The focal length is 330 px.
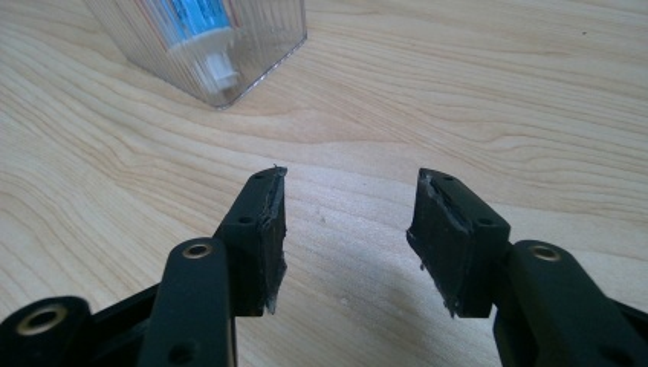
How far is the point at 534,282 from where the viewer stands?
0.061 m

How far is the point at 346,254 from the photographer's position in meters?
0.132

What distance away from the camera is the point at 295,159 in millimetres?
160

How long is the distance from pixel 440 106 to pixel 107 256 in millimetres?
171

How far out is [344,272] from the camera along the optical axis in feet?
0.421

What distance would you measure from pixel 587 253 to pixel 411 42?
5.62 inches

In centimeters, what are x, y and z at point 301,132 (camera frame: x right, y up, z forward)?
(-1.1, 2.7, 16.9)

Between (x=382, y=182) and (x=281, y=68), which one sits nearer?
(x=382, y=182)

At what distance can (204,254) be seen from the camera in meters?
0.069

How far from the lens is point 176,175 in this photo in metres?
0.163

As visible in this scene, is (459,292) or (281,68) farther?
(281,68)

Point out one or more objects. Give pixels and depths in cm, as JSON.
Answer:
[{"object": "box", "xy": [252, 46], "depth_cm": 17.5}]

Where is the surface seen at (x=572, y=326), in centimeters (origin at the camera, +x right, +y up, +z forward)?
(3.9, -2.2, 5.1)

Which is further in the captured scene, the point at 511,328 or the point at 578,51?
the point at 578,51

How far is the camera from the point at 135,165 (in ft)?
0.555

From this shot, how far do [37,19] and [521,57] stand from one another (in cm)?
35.4

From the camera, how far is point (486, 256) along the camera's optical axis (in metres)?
0.073

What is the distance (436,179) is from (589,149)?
0.101 metres
